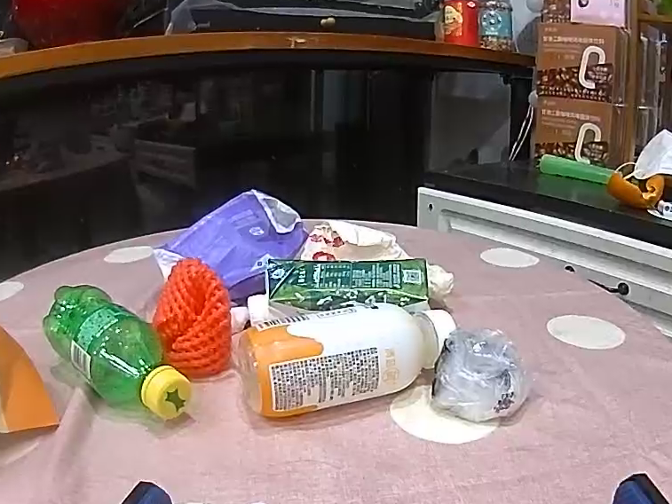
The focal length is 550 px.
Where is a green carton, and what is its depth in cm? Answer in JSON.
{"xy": [345, 282], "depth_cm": 39.0}
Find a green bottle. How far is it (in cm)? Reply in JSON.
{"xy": [106, 349], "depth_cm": 32.1}
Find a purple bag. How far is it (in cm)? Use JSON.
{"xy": [237, 240], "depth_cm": 53.1}
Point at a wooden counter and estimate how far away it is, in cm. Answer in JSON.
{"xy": [83, 65], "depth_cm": 55.1}
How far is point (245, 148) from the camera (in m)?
1.56
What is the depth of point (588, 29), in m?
0.91
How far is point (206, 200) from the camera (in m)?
1.71
